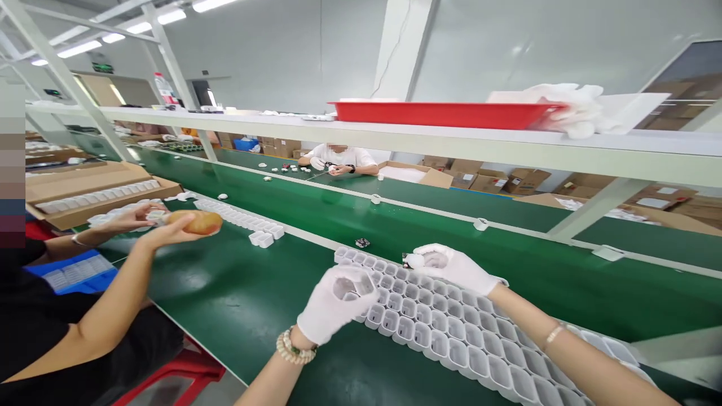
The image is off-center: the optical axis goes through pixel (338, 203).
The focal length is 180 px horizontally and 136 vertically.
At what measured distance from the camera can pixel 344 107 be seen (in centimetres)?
32.6

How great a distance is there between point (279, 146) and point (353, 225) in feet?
15.515

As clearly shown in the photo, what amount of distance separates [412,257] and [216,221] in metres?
0.442

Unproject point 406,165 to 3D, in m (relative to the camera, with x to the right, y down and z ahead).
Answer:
(0.606, -0.452, 1.592)

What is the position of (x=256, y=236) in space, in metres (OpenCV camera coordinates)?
(-0.253, 0.134, 0.560)

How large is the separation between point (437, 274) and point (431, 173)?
123.9cm

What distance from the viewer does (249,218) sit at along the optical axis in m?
0.650

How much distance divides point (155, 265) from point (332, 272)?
0.537 m

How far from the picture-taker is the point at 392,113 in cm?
30.6

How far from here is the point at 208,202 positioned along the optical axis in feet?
2.475

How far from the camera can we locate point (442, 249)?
1.077ft

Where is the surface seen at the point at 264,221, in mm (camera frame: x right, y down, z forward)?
(-260, 82, 636)

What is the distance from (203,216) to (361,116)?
421 mm

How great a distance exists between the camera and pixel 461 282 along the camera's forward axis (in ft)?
0.969

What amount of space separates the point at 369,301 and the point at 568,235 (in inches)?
34.82

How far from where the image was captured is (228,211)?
695mm

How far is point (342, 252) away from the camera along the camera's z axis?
0.511 m

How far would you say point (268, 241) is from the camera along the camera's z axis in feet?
1.858
